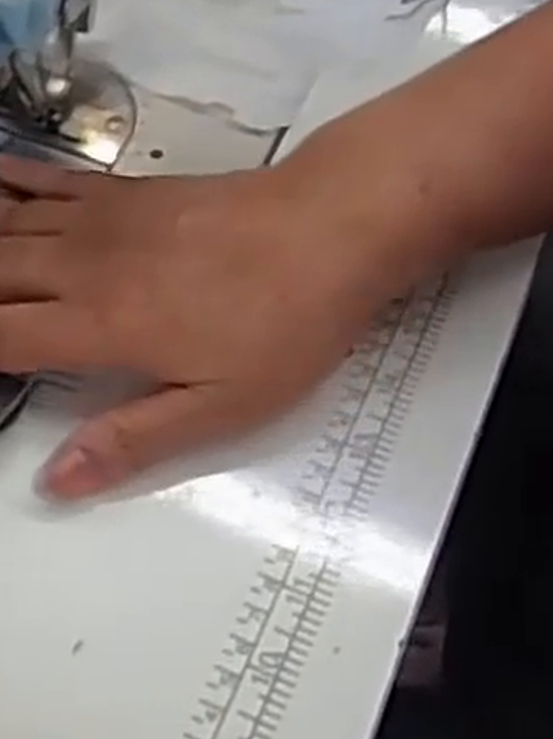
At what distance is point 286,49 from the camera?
47.4cm

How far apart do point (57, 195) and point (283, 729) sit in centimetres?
19.0

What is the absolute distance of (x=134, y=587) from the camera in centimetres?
36.2

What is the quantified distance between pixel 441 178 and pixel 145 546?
144 millimetres

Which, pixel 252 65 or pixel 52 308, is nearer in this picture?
pixel 52 308

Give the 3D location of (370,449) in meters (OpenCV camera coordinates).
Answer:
(0.030, 0.024, 0.387)

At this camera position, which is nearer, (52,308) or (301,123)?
(52,308)

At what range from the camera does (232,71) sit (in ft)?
1.53

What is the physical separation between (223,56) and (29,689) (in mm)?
253

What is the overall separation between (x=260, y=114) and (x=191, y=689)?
0.716 feet

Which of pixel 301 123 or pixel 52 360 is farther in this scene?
pixel 301 123

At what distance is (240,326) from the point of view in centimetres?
36.3

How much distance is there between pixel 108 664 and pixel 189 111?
0.21 meters

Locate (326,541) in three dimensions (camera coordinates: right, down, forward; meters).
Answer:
(0.015, 0.051, 0.372)

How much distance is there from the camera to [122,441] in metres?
0.37

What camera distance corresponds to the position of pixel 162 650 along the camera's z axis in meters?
0.35

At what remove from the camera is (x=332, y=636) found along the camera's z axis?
0.36m

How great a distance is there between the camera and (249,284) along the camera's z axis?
36.1cm

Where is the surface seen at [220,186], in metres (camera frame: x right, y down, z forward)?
(-0.019, -0.060, 0.389)

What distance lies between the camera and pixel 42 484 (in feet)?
1.20
